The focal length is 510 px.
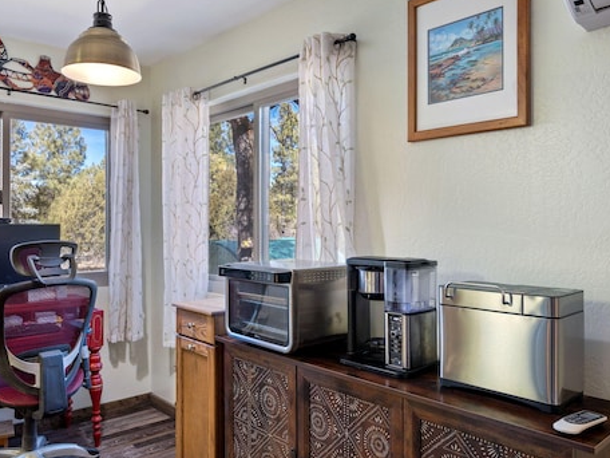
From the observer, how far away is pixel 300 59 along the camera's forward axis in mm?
2435

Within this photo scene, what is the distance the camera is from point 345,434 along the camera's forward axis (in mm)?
1759

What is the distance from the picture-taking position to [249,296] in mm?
2172

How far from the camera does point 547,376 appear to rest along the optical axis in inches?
55.6

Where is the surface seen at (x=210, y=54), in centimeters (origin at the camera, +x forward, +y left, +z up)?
(321, 60, 111)

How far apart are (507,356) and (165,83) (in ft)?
9.71

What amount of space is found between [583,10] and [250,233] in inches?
79.8

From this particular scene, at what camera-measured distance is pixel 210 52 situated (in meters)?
3.21

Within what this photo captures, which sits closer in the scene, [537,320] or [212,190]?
[537,320]

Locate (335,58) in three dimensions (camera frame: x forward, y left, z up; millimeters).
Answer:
(2312, -129, 761)

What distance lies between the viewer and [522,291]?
59.1 inches

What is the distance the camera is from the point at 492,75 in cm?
190

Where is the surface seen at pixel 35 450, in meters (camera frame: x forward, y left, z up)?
(2.52, 1.41, -1.16)

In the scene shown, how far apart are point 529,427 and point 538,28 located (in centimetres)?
129

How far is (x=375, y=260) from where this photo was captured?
1831 millimetres

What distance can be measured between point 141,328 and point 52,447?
106 centimetres

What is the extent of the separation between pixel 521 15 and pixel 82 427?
335 centimetres

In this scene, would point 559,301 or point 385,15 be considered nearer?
point 559,301

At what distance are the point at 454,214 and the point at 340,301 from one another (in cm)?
57

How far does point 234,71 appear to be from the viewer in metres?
3.03

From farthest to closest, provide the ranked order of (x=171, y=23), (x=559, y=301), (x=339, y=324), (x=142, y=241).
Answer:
(x=142, y=241)
(x=171, y=23)
(x=339, y=324)
(x=559, y=301)

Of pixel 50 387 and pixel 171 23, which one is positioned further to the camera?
pixel 171 23

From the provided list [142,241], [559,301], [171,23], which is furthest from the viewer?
[142,241]
